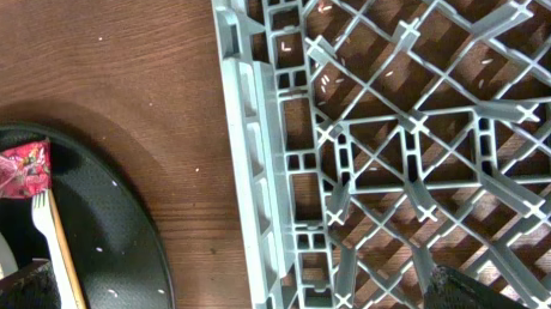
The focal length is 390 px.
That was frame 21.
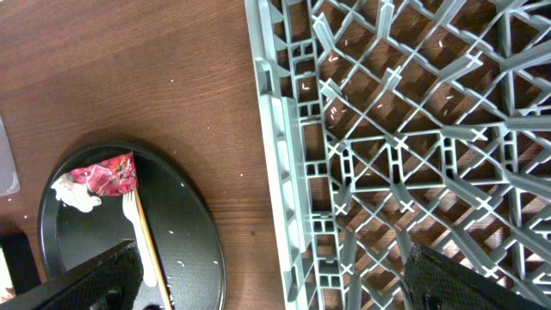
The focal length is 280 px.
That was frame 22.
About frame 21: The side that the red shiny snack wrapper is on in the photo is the left.
